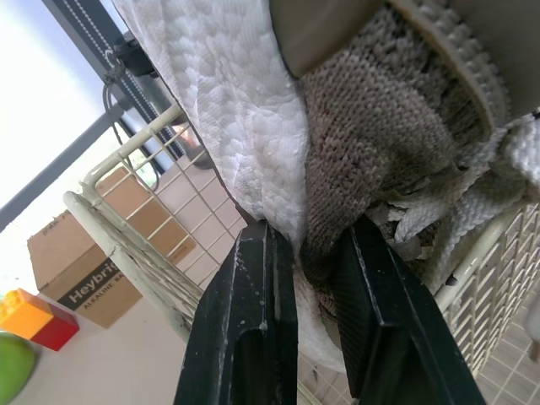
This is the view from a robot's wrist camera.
(1) Give the depth of the surface at (68, 267) relative to the camera. Tell me briefly.
Solution: Estimated at 343 millimeters.
(2) Say how far the surface at (234, 169) is from the surface at (62, 339). Tell me briefly.
Solution: That's roughly 416 millimeters.
(3) The surface at (234, 169) or the surface at (62, 339), which one's closer? Tell me briefly.
Solution: It looks like the surface at (234, 169) is nearer.
